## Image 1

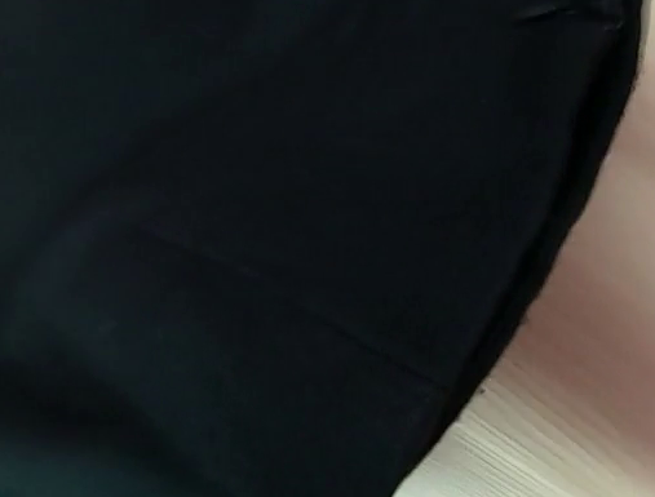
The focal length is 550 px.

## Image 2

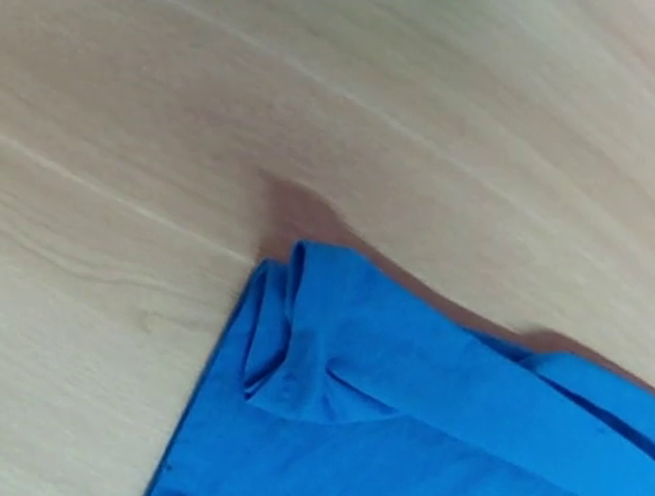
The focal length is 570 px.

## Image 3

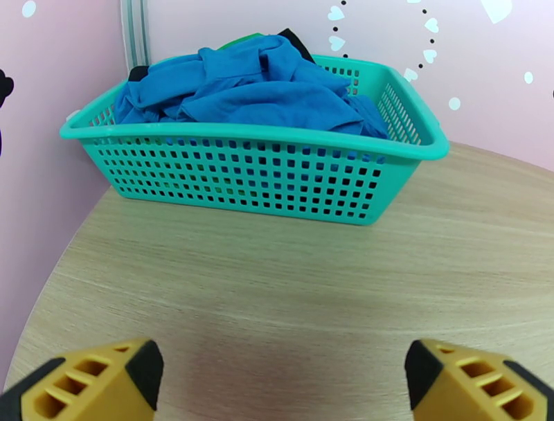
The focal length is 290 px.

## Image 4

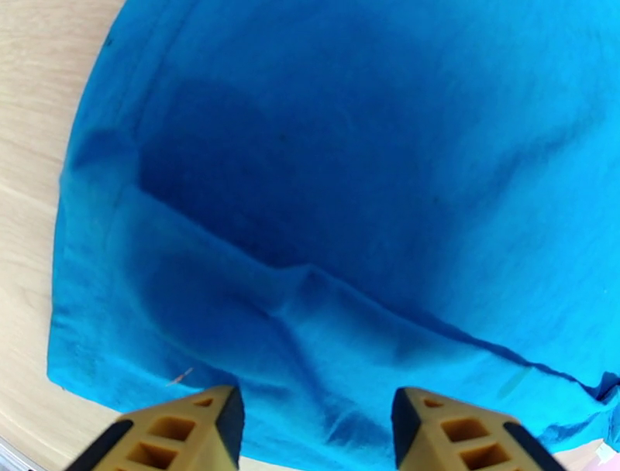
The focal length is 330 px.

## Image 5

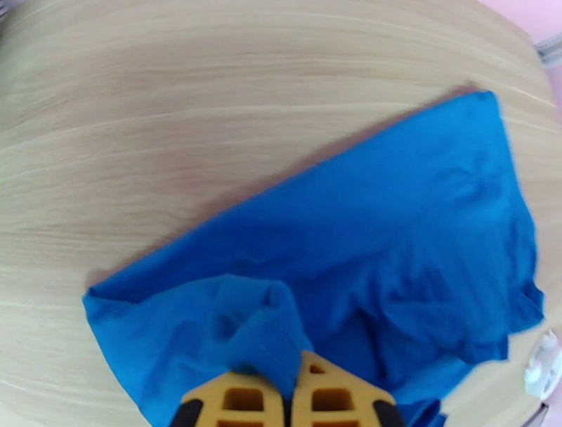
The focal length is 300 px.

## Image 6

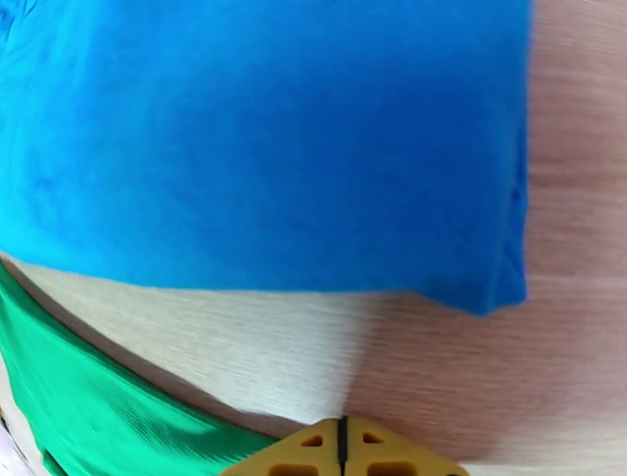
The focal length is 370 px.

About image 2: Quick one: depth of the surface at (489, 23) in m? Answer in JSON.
{"estimate_m": 0.286}

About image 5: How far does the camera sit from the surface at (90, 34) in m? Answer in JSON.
{"estimate_m": 0.163}

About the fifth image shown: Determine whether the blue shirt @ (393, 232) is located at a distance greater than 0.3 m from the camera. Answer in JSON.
{"estimate": false}

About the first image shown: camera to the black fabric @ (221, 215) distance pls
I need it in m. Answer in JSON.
{"estimate_m": 0.208}

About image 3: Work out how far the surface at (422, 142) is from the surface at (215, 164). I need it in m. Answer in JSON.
{"estimate_m": 0.165}

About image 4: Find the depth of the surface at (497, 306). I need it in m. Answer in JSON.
{"estimate_m": 0.099}

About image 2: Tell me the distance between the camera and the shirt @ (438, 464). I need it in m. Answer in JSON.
{"estimate_m": 0.246}

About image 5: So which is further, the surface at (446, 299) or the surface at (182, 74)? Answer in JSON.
{"estimate": "surface at (446, 299)"}

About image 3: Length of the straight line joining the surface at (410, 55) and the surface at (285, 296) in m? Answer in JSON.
{"estimate_m": 0.372}

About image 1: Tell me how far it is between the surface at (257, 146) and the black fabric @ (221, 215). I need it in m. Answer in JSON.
{"estimate_m": 0.030}

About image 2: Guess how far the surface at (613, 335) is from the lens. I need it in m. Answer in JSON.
{"estimate_m": 0.283}

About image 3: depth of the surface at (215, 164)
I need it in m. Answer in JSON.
{"estimate_m": 0.219}

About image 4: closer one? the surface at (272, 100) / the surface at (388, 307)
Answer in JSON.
{"estimate": "surface at (272, 100)"}

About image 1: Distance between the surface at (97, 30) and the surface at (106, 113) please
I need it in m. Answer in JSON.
{"estimate_m": 0.048}

